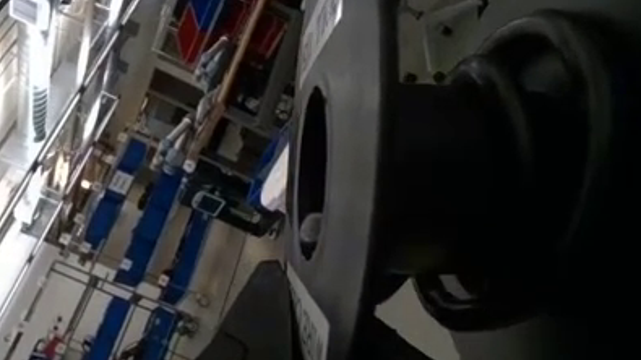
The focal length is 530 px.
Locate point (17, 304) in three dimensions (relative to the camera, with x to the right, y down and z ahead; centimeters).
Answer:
(-279.0, 114.3, 446.7)

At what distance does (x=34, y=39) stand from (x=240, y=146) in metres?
2.378

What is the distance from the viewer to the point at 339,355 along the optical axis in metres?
0.072

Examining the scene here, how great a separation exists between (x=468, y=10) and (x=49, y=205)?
12.995ft

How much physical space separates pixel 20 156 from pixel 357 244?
548.0 cm

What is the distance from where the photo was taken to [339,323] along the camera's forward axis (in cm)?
7.7

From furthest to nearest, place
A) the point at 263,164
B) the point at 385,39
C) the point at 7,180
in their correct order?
the point at 7,180 > the point at 263,164 > the point at 385,39

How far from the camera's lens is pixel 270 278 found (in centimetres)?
9.4

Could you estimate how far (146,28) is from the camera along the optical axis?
485.1 centimetres

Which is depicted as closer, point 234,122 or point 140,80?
point 234,122

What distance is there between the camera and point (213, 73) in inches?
149.17

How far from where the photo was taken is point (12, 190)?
15.310 ft

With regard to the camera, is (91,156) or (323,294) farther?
(91,156)

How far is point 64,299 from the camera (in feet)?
14.571

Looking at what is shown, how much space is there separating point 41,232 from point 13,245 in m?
0.291

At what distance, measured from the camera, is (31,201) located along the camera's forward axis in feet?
15.428

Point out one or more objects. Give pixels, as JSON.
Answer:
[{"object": "black spool", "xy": [510, 180]}]

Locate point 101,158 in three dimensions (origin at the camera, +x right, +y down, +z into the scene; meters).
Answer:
(-2.076, -0.210, 4.764)
